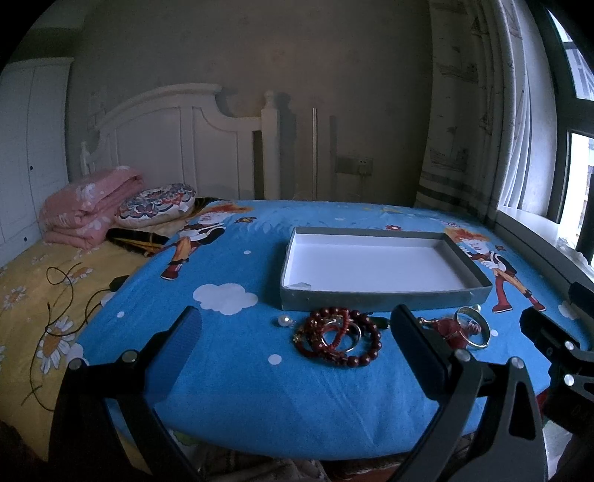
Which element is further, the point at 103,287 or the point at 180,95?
the point at 180,95

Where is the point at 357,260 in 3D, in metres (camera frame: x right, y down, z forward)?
(0.096, 0.026, 0.352)

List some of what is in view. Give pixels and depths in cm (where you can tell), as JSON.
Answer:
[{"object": "folded pink quilt", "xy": [87, 210]}, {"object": "blue cartoon-print sheet", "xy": [238, 378], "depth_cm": 17.6}, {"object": "grey box lid", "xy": [382, 298], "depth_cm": 24.0}, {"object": "patterned round cushion", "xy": [155, 202], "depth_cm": 73.9}, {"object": "single pearl", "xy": [284, 321], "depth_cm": 23.4}, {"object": "white headboard", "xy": [174, 136], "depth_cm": 98.6}]

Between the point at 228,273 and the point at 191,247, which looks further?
the point at 191,247

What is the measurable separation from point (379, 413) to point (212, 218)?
1.617 feet

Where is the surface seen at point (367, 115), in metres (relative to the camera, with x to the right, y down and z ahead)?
(0.331, -0.598, 0.905)

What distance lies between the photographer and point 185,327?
8.8cm

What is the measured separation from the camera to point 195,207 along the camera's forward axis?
0.922m

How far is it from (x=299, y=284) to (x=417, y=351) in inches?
8.93

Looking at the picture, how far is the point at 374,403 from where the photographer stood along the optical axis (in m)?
0.150

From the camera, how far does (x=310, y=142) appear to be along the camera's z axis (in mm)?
994

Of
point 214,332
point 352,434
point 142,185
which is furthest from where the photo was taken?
point 142,185

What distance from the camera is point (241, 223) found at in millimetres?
491

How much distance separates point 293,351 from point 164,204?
76.0 centimetres

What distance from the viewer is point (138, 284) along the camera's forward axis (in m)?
0.289

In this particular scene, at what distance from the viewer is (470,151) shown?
1.966 ft

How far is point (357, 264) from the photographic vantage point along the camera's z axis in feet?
1.125

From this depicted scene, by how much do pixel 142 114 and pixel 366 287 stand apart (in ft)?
4.568
